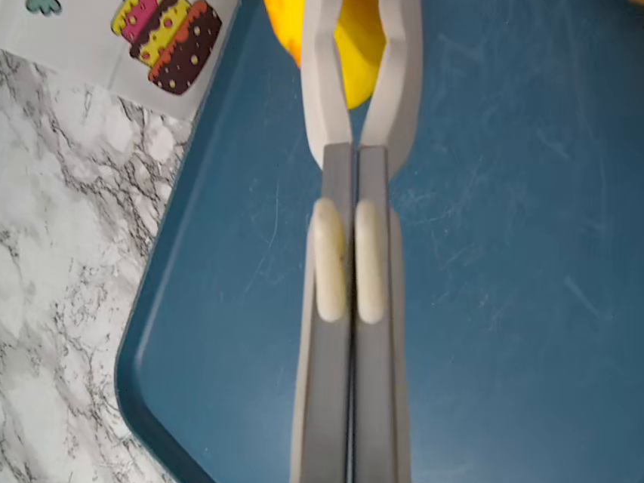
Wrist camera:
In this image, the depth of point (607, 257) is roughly 19.0 centimetres.
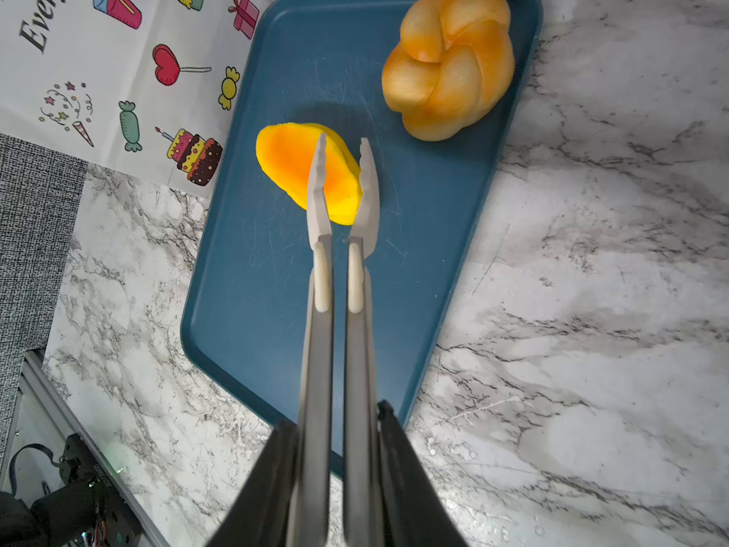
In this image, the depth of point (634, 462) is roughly 20.3 centimetres.
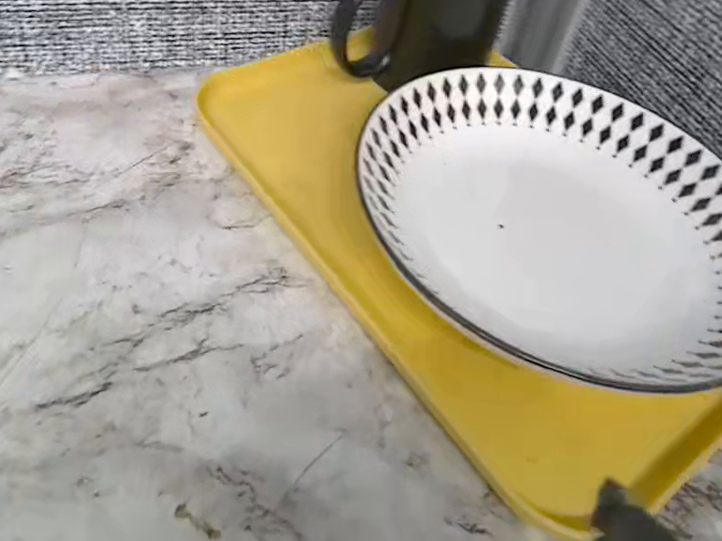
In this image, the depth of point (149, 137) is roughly 35.0 centimetres.
